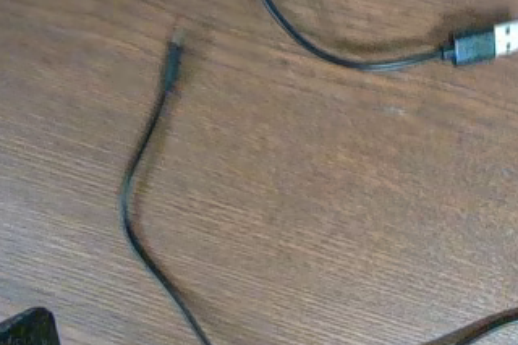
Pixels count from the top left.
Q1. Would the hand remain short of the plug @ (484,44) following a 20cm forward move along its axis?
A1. no

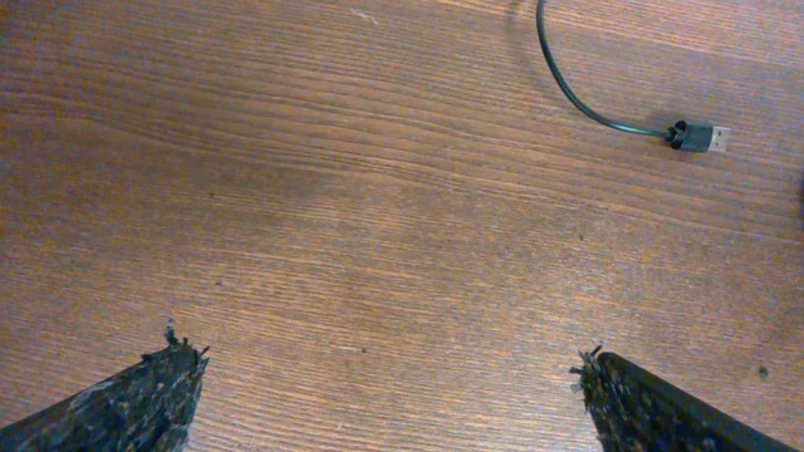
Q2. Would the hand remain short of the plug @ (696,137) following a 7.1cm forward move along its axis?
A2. yes

